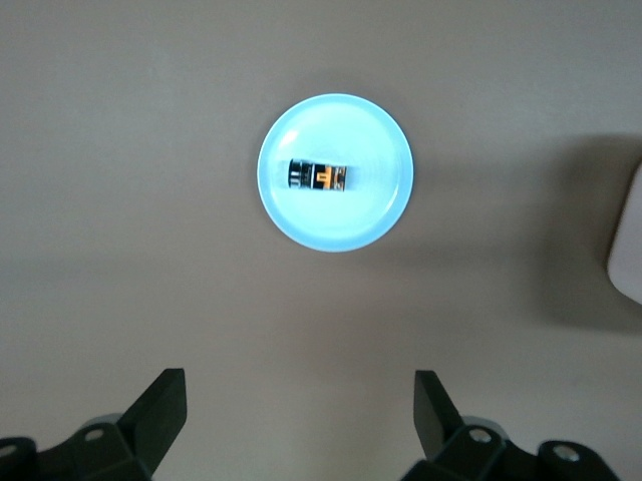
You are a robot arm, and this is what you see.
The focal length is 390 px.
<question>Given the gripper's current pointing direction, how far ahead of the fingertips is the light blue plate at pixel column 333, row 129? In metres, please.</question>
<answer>0.311 metres</answer>
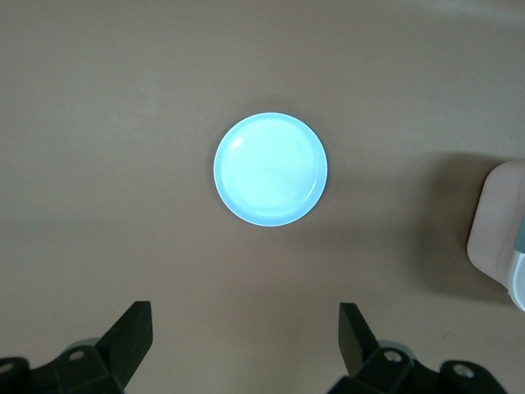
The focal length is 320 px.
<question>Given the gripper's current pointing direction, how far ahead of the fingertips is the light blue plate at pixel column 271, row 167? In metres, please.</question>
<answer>0.375 metres</answer>
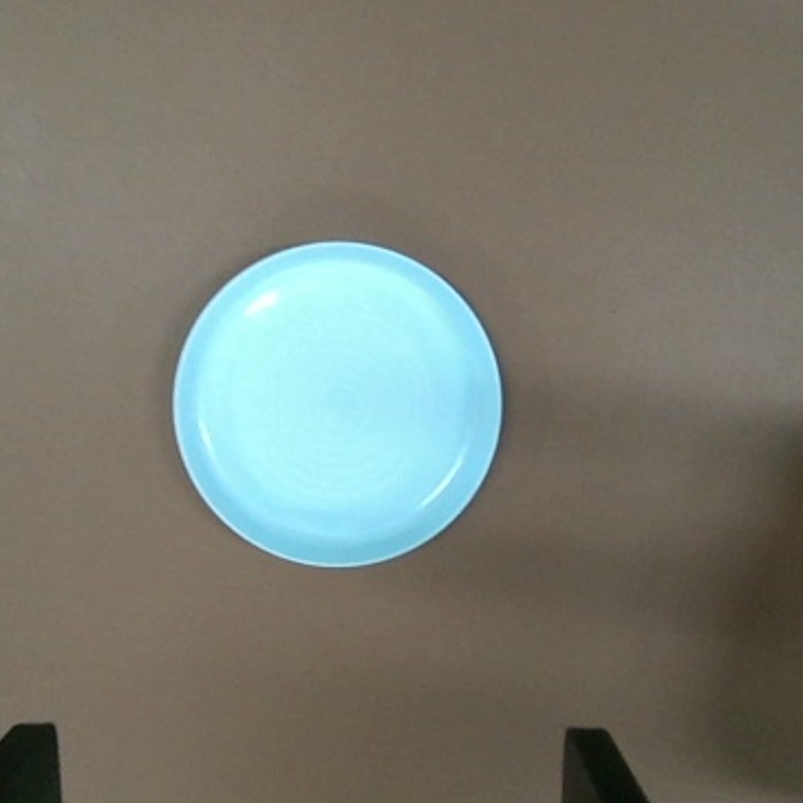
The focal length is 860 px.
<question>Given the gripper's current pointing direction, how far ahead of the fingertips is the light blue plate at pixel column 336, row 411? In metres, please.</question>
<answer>0.339 metres</answer>
